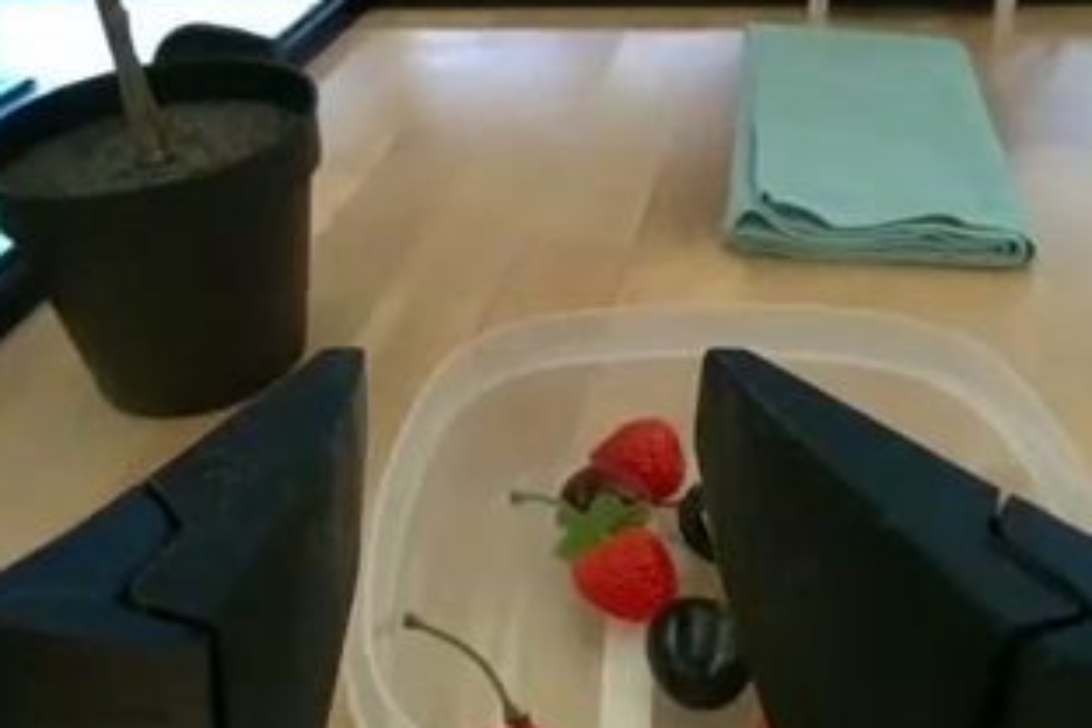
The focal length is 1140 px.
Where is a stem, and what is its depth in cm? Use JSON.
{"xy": [141, 120], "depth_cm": 38.9}
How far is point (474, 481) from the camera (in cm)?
32.9
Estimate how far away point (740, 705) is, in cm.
26.6
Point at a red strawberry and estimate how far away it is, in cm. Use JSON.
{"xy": [624, 572], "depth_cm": 28.7}
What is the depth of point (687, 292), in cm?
43.4
